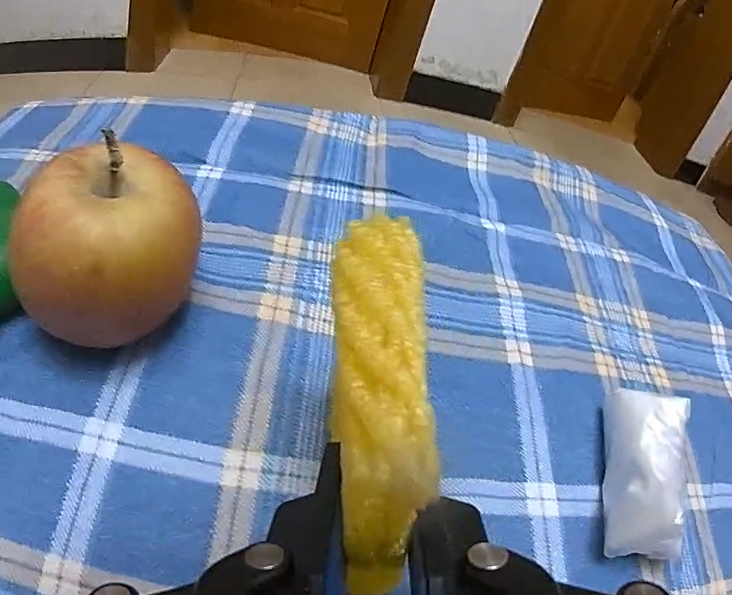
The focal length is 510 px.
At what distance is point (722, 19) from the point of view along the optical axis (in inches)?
60.05

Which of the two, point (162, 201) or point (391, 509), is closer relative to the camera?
point (391, 509)

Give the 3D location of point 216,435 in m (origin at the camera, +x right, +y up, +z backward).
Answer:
(-0.048, -0.043, -0.152)

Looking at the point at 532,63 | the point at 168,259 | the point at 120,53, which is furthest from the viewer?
the point at 532,63

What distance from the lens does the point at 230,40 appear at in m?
1.825

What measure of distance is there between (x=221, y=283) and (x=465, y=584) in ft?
0.505

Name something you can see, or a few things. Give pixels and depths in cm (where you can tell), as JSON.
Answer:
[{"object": "apple", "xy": [105, 246], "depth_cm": 13.1}, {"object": "yellow foam net", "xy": [383, 378]}, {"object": "blue checked tablecloth", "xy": [62, 484], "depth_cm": 12.6}, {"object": "white plastic packet", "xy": [645, 470], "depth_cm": 14.9}]

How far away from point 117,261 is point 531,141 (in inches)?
73.67

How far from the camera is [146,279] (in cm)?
14.1

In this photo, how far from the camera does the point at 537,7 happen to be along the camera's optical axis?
145.8 cm

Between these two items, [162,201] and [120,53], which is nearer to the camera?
[162,201]

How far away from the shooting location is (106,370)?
6.18 inches

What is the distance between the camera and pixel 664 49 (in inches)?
90.12

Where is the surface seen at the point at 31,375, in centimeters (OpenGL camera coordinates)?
(-11.7, -2.5, -14.7)

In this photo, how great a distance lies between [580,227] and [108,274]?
0.857ft

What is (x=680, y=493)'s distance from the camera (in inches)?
5.53

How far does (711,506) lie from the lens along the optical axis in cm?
17.2

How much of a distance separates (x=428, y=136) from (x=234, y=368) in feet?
0.696
